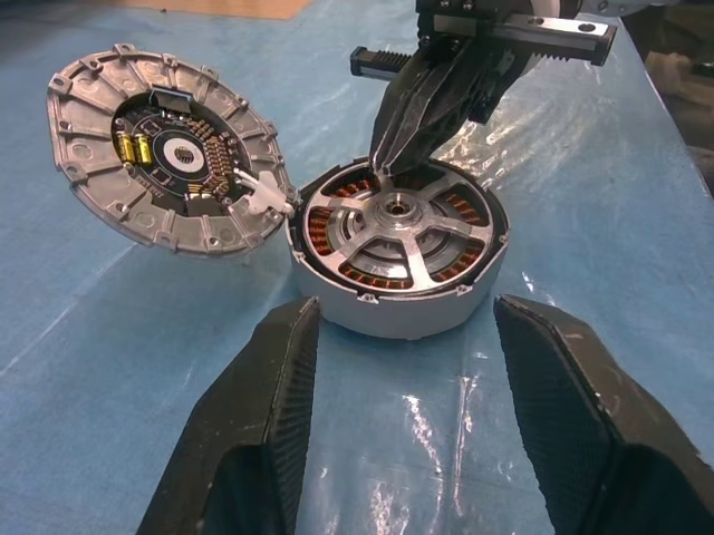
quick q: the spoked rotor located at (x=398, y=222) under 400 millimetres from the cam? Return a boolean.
True
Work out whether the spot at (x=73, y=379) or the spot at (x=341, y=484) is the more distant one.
The spot at (x=73, y=379)
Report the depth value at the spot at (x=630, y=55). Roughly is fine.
402 millimetres
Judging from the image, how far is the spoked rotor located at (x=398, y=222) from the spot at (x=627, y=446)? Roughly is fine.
135 millimetres
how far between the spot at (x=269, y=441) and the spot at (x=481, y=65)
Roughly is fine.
181 millimetres
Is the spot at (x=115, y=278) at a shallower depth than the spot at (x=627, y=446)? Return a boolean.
False
